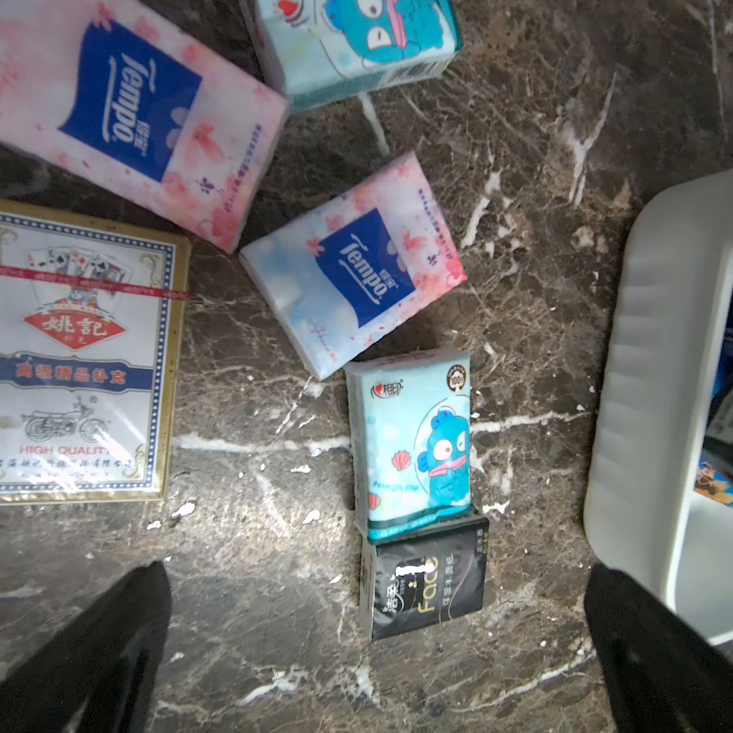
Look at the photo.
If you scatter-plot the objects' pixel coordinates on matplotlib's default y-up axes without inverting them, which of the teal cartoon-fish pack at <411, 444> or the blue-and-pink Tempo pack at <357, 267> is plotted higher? the teal cartoon-fish pack
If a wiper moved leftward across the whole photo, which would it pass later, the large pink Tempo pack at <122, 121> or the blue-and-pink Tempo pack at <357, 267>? the large pink Tempo pack
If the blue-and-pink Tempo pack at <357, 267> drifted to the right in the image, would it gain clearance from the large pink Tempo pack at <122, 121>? yes
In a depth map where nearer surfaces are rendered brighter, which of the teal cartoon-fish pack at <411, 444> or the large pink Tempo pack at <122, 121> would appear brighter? the large pink Tempo pack
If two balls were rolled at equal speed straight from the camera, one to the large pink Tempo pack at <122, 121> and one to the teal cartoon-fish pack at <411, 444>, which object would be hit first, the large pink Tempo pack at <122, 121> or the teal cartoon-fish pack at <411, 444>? the large pink Tempo pack
